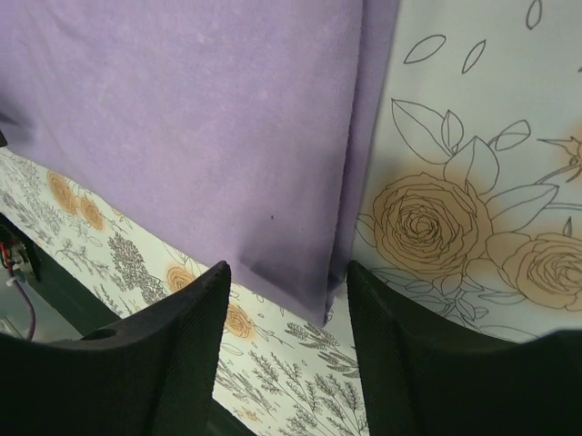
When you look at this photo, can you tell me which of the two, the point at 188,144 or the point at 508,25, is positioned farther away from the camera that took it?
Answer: Farther: the point at 188,144
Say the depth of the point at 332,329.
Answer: Roughly 0.175 metres.
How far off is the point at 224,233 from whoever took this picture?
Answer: 0.159 metres or so.
